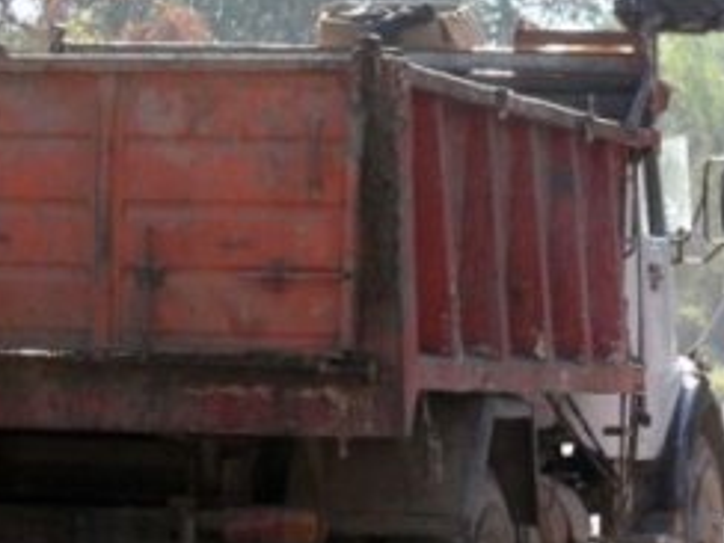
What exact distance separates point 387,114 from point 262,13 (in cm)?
5392

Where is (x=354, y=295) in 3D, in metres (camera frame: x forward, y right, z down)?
(9.10, -0.02, 0.07)

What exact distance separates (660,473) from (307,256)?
3.98 meters

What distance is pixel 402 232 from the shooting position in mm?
9108

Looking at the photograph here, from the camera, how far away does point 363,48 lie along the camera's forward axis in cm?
905

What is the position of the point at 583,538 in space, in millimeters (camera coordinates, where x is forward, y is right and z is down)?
(11897, 796, 962)

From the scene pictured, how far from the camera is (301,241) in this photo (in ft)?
30.1

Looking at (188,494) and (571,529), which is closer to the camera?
(188,494)

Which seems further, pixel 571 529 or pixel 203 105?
pixel 571 529

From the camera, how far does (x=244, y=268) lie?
923cm

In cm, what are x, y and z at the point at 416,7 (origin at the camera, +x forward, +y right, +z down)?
(1319, 22, -106)

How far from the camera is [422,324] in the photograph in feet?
30.8

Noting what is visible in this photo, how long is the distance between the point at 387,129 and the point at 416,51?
3882mm

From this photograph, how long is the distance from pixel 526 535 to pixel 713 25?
131 inches

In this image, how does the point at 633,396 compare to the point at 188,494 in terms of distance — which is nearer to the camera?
the point at 188,494

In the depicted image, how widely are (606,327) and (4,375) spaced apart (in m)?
2.75

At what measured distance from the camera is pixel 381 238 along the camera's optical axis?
9107mm

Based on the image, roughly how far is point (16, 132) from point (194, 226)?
603mm

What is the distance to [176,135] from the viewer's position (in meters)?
9.28

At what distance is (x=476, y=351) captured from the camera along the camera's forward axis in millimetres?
9864

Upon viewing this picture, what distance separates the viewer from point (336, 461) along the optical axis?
31.2 feet
